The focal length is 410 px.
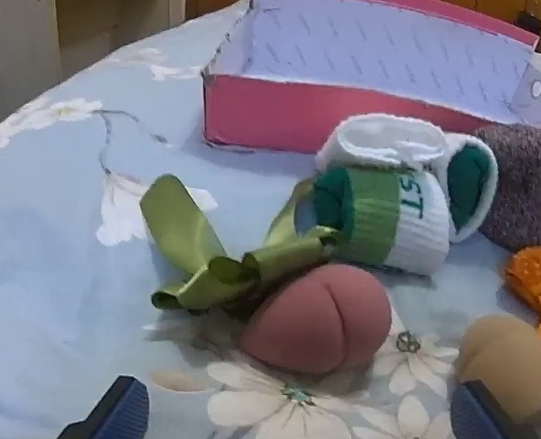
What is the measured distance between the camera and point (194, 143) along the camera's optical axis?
9.87 inches

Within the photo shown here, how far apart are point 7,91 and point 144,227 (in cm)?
142.0

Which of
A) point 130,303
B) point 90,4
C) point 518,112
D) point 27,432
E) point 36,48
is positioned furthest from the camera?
point 90,4

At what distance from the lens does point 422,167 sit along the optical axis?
0.543 feet

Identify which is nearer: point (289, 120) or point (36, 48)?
point (289, 120)

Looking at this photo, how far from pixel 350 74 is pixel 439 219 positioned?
0.805ft

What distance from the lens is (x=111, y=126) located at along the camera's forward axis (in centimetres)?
25.9

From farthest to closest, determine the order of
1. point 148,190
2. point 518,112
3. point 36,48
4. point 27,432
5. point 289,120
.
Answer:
point 36,48, point 518,112, point 289,120, point 148,190, point 27,432

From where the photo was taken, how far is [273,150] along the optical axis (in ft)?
0.826

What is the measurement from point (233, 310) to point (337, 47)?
0.967 feet

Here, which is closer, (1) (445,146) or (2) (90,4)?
(1) (445,146)

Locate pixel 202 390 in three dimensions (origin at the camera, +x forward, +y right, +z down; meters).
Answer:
(0.118, -0.022, 0.054)

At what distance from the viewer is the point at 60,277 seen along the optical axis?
15.9cm

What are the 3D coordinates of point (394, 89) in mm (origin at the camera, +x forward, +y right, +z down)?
(351, 113, -124)

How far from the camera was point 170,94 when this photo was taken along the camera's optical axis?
12.16 inches

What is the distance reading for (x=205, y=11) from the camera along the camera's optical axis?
3144 mm

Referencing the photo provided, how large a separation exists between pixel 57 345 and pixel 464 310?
0.558ft

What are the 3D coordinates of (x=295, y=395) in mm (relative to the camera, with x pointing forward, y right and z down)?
(122, 8, 57)

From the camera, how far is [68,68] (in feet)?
5.572

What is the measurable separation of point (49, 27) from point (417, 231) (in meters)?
1.349

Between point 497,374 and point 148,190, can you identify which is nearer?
point 497,374

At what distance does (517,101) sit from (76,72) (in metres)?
1.984

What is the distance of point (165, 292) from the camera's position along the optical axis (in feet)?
0.454
